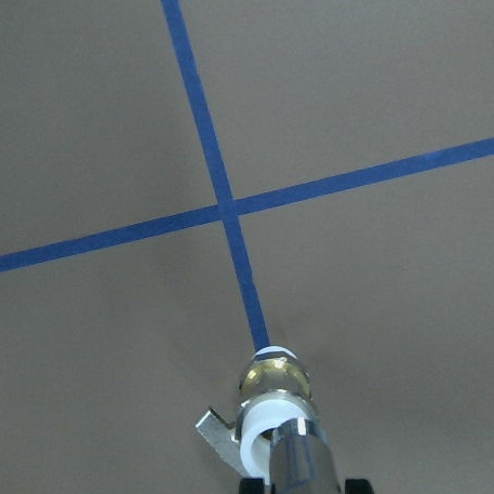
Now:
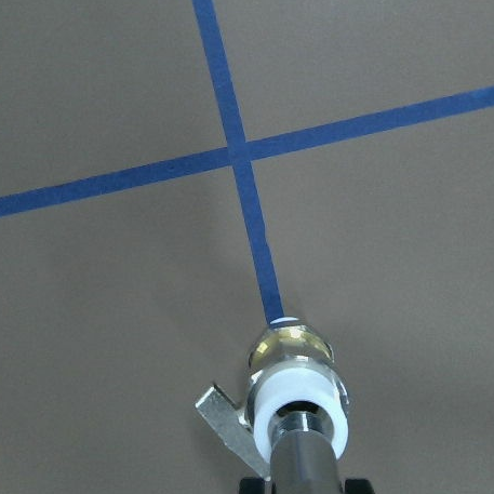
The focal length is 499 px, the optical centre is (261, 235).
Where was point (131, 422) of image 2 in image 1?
[141, 440]
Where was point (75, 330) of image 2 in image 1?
[90, 363]
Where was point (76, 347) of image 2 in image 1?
[92, 378]
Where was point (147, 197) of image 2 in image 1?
[151, 248]
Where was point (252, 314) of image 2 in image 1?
[243, 343]
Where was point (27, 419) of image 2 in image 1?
[50, 442]
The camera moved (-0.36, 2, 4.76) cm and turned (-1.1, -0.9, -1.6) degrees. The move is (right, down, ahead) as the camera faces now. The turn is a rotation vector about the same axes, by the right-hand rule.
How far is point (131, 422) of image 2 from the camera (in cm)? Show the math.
Same point in image 1: (141, 440)
Lens distortion: small
Corrected for the turn = (141, 440) rotated by (1.1, 0.9, 1.6) degrees = (145, 425)
Parallax in x = 145 − 131 = 14 px
Pixels from centre = 145 − 261 = -116 px
Depth = (focal length × move right − pixels from centre × move ahead) / parallax = (499 × (-0.36) − (-116) × 4.76) / 14 = (-179.64 − (-552.16)) / 14 = 372.52 / 14 = 26.6 cm
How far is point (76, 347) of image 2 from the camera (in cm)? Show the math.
Same point in image 1: (92, 378)
Lens distortion: small
Corrected for the turn = (92, 378) rotated by (1.1, 0.9, 1.6) degrees = (98, 362)
Parallax in x = 98 − 76 = 22 px
Pixels from centre = 98 − 261 = -163 px
Depth = (focal length × move right − pixels from centre × move ahead) / parallax = (499 × (-0.36) − (-163) × 4.76) / 22 = (-179.64 − (-775.88)) / 22 = 596.24 / 22 = 27.1 cm
